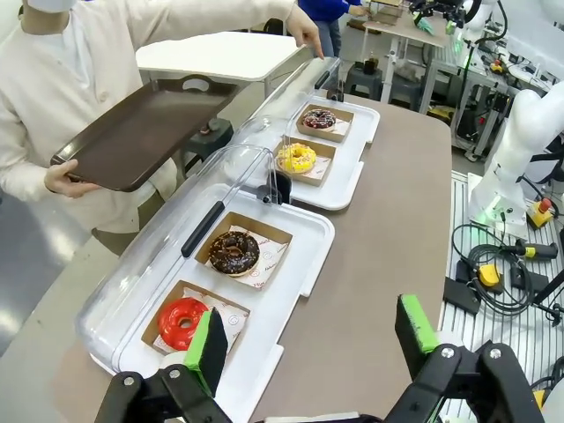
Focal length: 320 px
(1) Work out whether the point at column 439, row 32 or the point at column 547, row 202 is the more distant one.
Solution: The more distant is the point at column 439, row 32.
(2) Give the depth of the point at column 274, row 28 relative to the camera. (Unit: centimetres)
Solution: Roughly 338.2 cm from the viewpoint.
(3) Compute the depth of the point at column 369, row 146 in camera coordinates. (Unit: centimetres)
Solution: It's 84.5 cm away.
